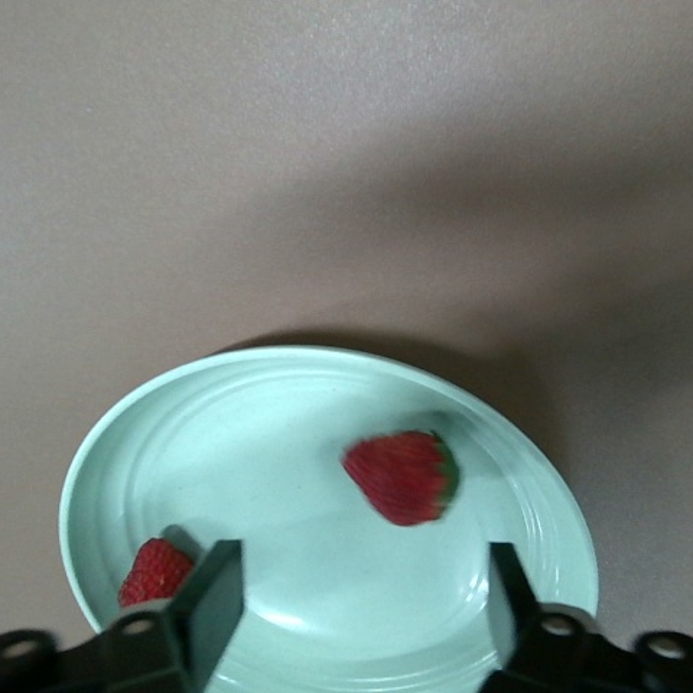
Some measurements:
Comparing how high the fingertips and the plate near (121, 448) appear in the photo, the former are lower.
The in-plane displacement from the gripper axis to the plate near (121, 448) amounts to 90 mm to the left and 24 mm up.
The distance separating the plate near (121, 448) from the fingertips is 102 mm.
